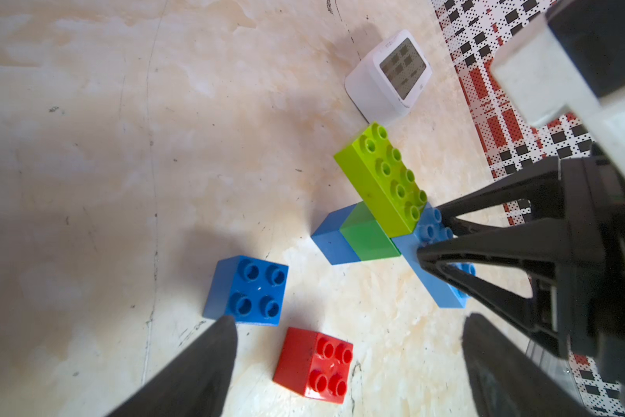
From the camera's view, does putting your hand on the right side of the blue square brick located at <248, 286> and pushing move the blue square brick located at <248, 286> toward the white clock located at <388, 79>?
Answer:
no
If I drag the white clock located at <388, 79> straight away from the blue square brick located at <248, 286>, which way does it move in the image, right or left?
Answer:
right
